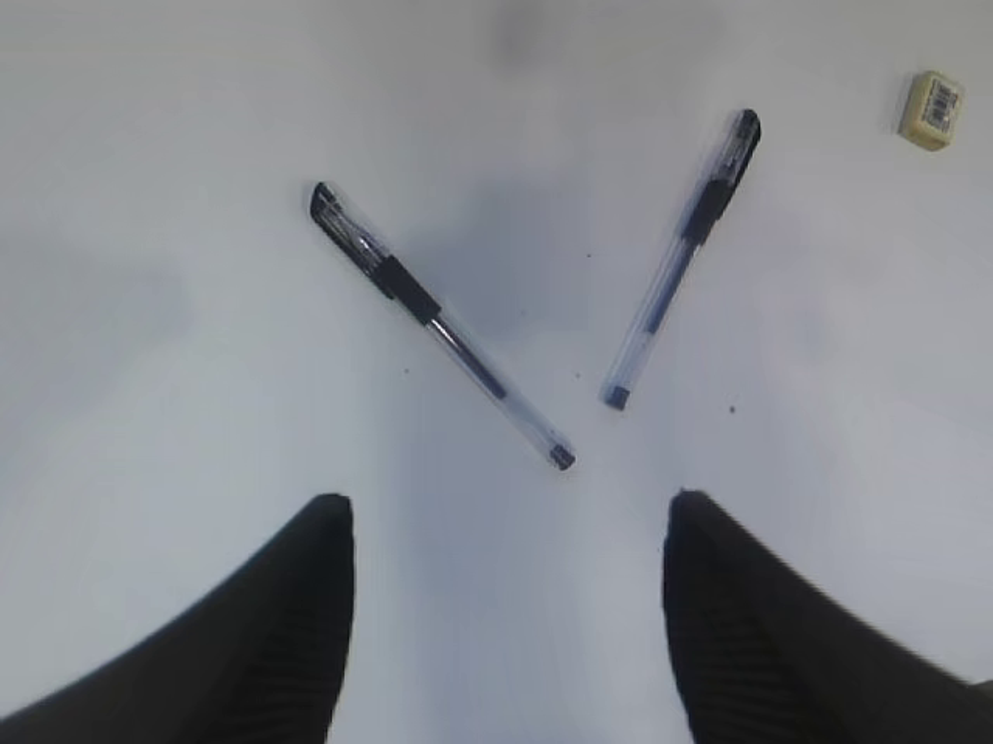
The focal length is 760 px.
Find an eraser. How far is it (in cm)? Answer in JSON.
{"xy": [931, 107], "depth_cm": 36.2}
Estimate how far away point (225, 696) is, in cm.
6.9
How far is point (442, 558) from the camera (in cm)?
30.4
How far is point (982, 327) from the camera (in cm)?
37.5
